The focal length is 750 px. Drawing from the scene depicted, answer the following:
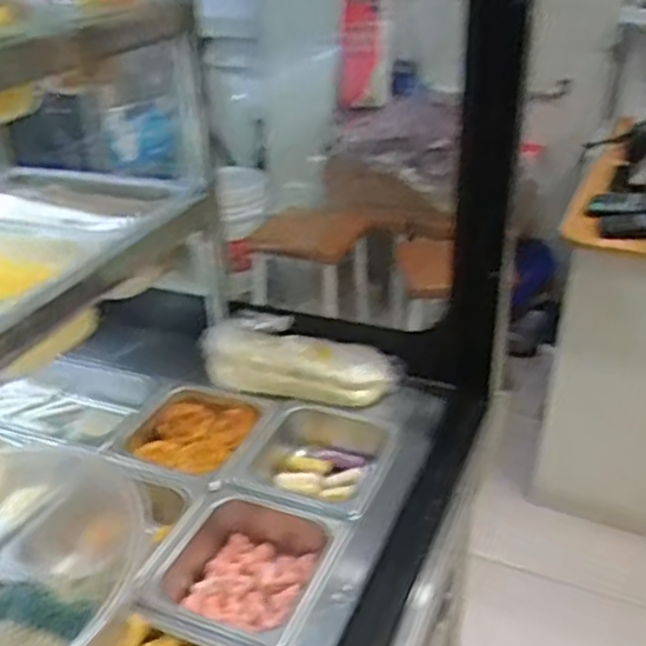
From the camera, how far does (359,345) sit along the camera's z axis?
980 millimetres

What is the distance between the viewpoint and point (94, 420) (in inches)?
40.14

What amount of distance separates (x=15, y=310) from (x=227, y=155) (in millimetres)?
1997

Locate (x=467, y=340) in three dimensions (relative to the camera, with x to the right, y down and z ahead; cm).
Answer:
(18.0, 2.2, 93.8)

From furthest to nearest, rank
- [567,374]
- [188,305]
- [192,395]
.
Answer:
1. [567,374]
2. [188,305]
3. [192,395]

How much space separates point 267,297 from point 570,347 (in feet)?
4.01

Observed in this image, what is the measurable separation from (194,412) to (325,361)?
182 millimetres

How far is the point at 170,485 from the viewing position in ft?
2.72

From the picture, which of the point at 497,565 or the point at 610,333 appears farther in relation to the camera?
the point at 497,565

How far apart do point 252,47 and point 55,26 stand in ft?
5.65

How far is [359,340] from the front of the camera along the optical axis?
985mm

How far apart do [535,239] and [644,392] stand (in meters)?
0.67

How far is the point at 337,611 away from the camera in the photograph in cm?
67.3

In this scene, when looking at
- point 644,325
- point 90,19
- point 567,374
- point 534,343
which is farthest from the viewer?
point 534,343

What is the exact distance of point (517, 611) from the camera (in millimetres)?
1602

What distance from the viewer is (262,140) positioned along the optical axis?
8.575ft

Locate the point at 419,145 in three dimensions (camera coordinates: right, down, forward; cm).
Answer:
(28.0, -51.5, 221.6)

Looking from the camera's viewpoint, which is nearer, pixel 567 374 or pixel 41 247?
pixel 41 247

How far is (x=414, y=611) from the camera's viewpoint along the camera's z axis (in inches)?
36.01

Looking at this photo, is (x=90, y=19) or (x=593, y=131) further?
(x=593, y=131)

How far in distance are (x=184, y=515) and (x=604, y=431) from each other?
1174mm

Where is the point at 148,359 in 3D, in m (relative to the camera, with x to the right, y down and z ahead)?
(-0.265, 0.056, 1.128)

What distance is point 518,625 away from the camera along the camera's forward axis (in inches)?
62.01
